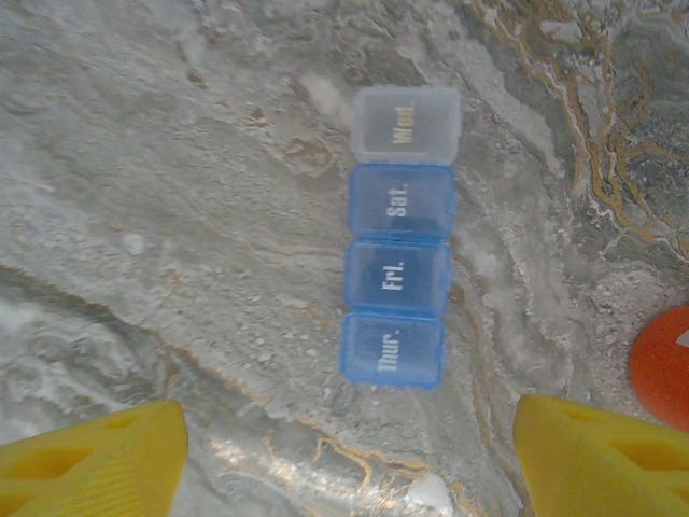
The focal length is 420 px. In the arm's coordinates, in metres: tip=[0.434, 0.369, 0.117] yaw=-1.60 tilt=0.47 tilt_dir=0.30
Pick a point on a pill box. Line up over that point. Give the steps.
Pill box: at (396, 280)
Going straight down, the gripper lands at: (379, 349)
Error right in the picture ~ 0.007 m
Error up in the picture ~ 0.026 m
Picture right, in the arm's axes = (cos(yaw), sin(yaw)) = (cos(-1.60), sin(-1.60)) = (-0.029, -1.000)
Picture up, in the arm's axes = (-sin(yaw), cos(yaw)) = (1.000, -0.029)
Move = error right * picture right + error up * picture up = 0.007 * (-0.029, -1.000) + 0.026 * (1.000, -0.029) = (0.026, -0.008) m
New position = tip + move = (0.434, 0.369) + (0.026, -0.008) = (0.460, 0.361) m
Length of the move = sqrt(0.026**2 + (-0.008)**2) = 0.027 m
Lined up before the move (within 0.02 m)? 0.027 >= 0.02, so no
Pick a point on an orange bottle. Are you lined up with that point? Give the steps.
Orange bottle: at (662, 361)
Going straight down, the gripper lands at: (379, 349)
Error right in the picture ~ 0.102 m
Error up in the picture ~ -0.005 m
Picture right, in the arm's axes = (cos(yaw), sin(yaw)) = (cos(-1.60), sin(-1.60)) = (-0.029, -1.000)
Picture up, in the arm's axes = (-sin(yaw), cos(yaw)) = (1.000, -0.029)
Move = error right * picture right + error up * picture up = 0.102 * (-0.029, -1.000) + (-0.005) * (1.000, -0.029) = (-0.008, -0.102) m
New position = tip + move = (0.434, 0.369) + (-0.008, -0.102) = (0.426, 0.267) m
Length of the move = sqrt((-0.008)**2 + (-0.102)**2) = 0.102 m
Lined up (within 0.02 m)? 0.102 >= 0.02, so no
